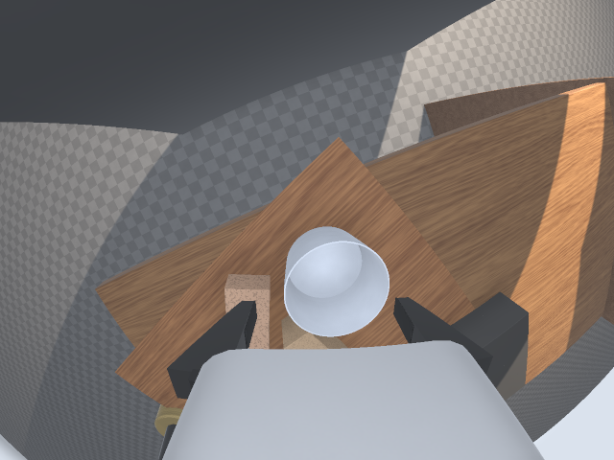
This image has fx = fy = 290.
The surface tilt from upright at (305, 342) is 89 deg.
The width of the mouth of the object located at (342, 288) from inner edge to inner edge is 4.0 inches.
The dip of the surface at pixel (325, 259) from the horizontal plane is 0 deg.
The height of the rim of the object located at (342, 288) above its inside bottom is 2.7 inches.
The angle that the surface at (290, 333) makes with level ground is 90 deg.
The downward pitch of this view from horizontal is 73 deg.
